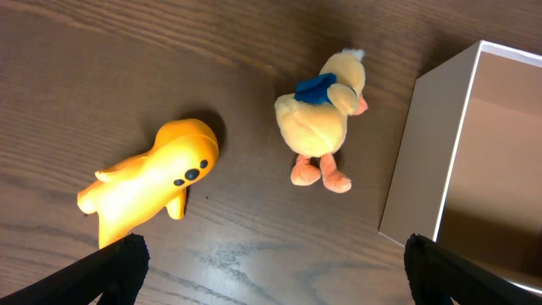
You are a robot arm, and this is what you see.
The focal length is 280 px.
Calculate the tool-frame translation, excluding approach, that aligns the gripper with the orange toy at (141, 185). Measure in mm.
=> Left 118 mm, down 64 mm
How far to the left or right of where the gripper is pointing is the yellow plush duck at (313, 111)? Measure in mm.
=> Right 38 mm
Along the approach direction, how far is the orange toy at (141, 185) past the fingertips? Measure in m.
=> 0.138 m
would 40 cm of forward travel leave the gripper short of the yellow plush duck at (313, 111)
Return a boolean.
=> False
